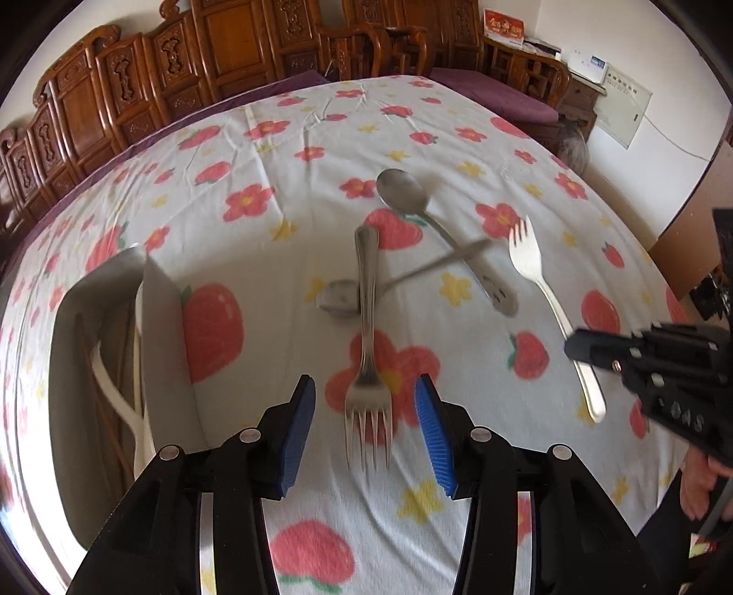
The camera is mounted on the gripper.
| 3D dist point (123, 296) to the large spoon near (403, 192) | 26.4 cm |
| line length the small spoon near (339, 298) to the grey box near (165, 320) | 12.1 cm |
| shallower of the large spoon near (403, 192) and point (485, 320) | Point (485, 320) |
